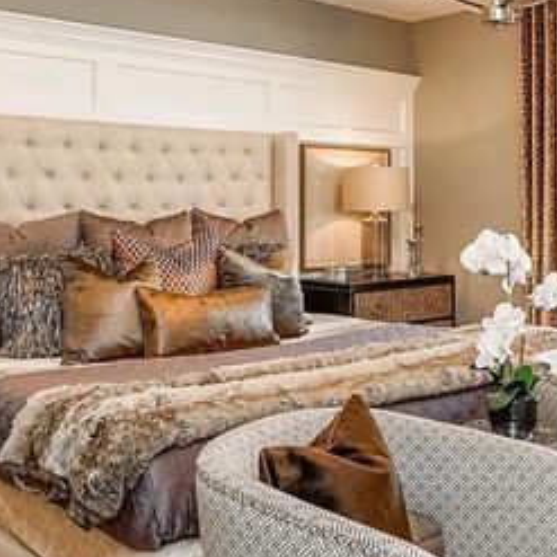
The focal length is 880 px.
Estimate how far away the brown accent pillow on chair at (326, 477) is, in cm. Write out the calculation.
Edge pixels: (334, 414), (412, 543)
True size ≈ 29.2 cm
Size in pixels = sqrt((412 - 334)^2 + (543 - 414)^2) = 151 px
Distance = focal length * true size / size in pixels = 880 * 29.2 / 151 = 170.2 cm
